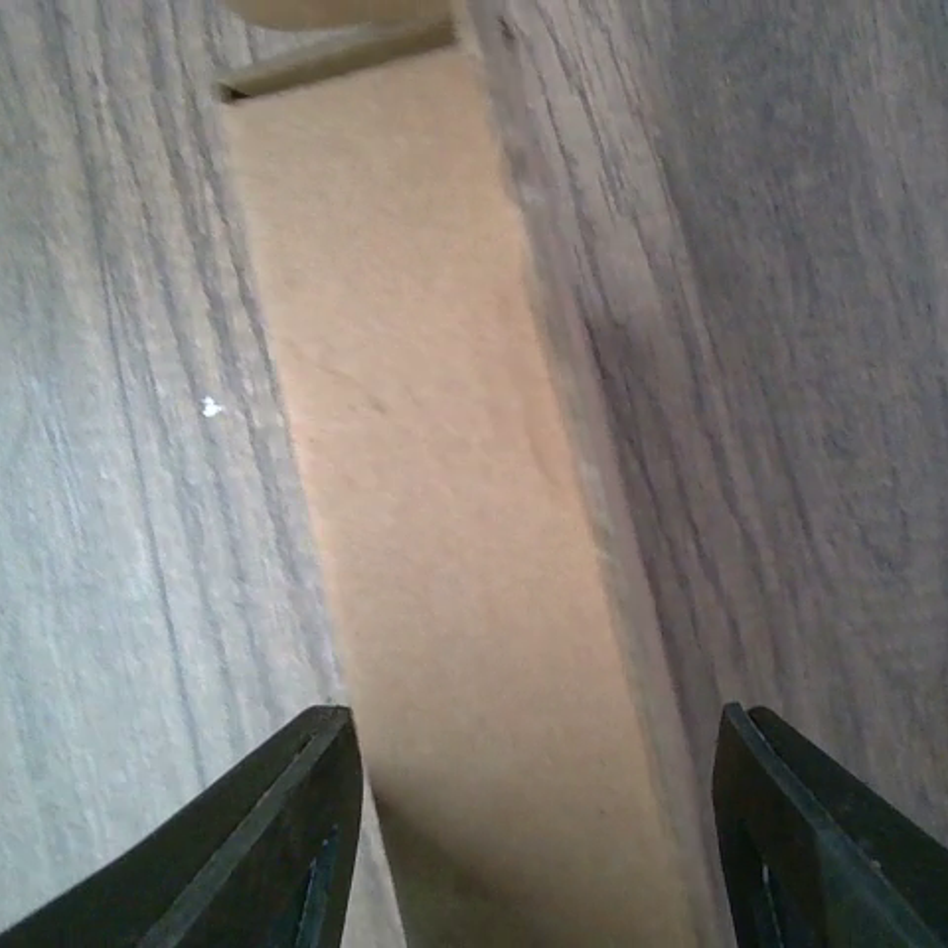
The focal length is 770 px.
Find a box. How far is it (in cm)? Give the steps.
Position in the image: (478, 702)
Endpoints: (316, 540), (578, 473)
Size in the image = √((578 - 316)² + (540 - 473)²) = 270 px
True size ≈ 2.6 cm
Distance from the camera = focal length · true size / size in the image = 770 · 2.6 / 270 = 7.4 cm
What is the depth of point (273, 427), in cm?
20.8
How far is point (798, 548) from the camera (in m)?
0.214
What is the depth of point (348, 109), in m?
0.075
